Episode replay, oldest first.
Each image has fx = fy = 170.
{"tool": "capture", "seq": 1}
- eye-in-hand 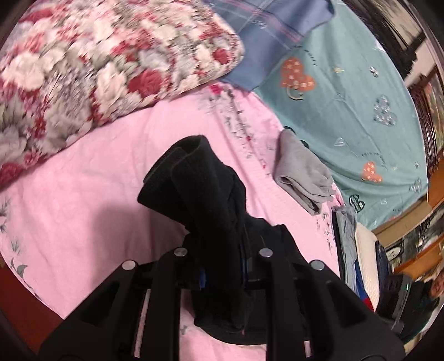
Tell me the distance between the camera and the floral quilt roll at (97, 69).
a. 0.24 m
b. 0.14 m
b
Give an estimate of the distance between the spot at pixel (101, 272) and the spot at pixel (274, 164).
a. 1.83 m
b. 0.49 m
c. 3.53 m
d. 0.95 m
b
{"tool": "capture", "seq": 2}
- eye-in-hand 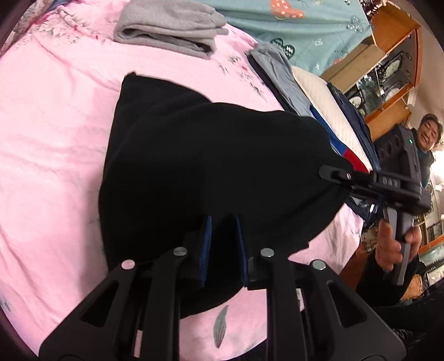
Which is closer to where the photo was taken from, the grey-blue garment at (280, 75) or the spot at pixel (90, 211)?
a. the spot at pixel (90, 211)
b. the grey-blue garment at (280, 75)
a
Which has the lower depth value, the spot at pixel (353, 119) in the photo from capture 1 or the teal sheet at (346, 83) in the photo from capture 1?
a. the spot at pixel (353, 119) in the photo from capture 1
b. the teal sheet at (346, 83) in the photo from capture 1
b
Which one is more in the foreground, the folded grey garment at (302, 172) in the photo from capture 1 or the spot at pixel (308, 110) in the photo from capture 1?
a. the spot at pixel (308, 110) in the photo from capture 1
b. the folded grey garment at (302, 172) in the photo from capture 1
b
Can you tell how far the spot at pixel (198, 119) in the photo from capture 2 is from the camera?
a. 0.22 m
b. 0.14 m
b
